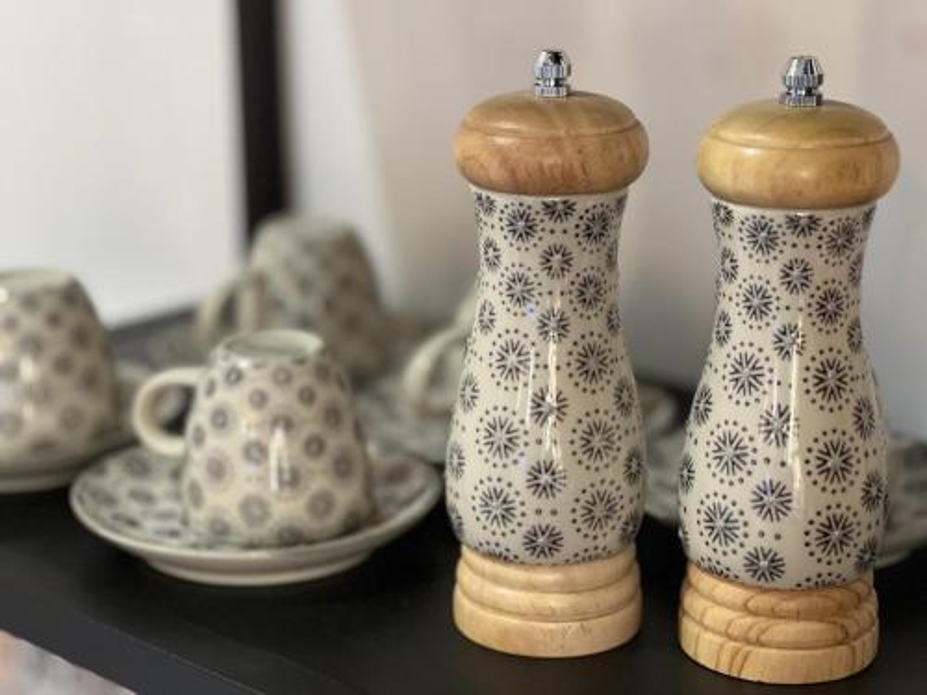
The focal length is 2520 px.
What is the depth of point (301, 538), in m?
0.850
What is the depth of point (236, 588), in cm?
84.8
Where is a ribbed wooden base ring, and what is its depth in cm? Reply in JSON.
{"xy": [777, 629], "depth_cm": 76.6}
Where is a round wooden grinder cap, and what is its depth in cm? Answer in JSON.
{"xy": [798, 149], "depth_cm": 72.3}
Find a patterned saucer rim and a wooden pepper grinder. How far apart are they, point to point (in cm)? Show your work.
Patterned saucer rim: pixel (273, 555), depth: about 83.7 cm
Wooden pepper grinder: pixel (785, 395), depth: about 74.8 cm
Offset in the image plane: about 16.7 cm
Depth offset = 83.7 - 74.8 = 8.9 cm
Total distance = sqrt(offset in the image plane^2 + depth offset^2) = sqrt(16.7^2 + 8.9^2) = 18.9 cm
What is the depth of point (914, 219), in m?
0.944
